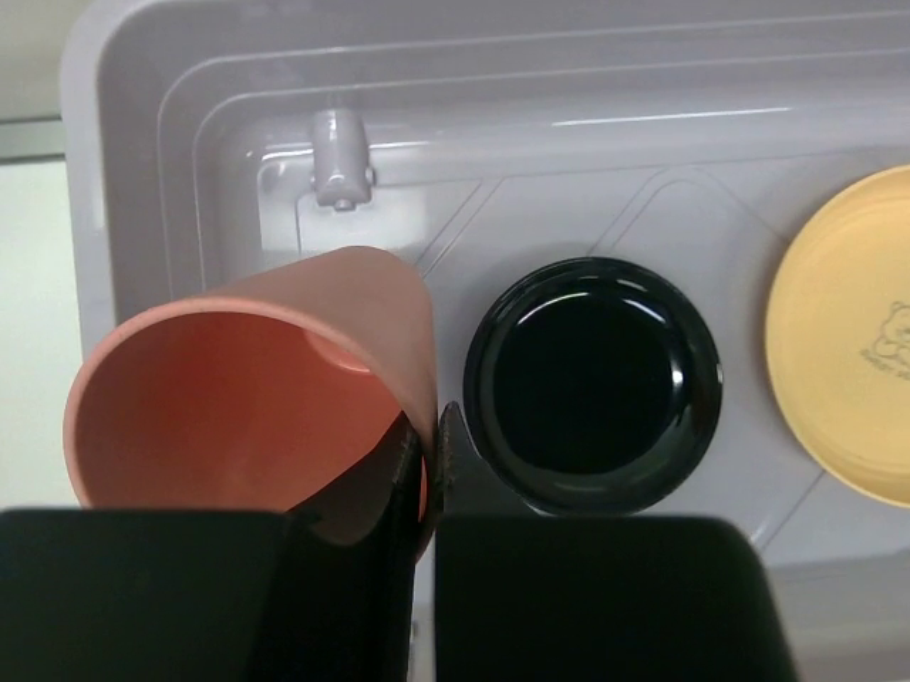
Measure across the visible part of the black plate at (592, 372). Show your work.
True span ≈ 14.9 cm
Opposite edges: (464, 381), (721, 387)
Span in the image = √((721 − 464)² + (387 − 381)²) = 257 px
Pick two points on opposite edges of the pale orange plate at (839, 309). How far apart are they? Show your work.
True span ≈ 16.3 cm
Opposite edges: (838, 195), (838, 476)
Span in the image = 476 − 195 = 281 px
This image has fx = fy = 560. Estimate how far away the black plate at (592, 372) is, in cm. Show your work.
Depth = focal length × true span / span in the image = 560 × 14.9 / 257 = 32.5 cm
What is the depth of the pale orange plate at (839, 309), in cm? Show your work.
Depth = focal length × true span / span in the image = 560 × 16.3 / 281 = 32.5 cm
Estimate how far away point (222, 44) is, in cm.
24.8
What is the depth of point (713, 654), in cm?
2.9
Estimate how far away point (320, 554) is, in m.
0.043
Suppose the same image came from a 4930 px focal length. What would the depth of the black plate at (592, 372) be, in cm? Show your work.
Depth = focal length × true span / span in the image = 4930 × 14.9 / 257 = 285.8 cm
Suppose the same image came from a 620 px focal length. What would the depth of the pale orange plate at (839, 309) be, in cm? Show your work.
Depth = focal length × true span / span in the image = 620 × 16.3 / 281 = 36.0 cm
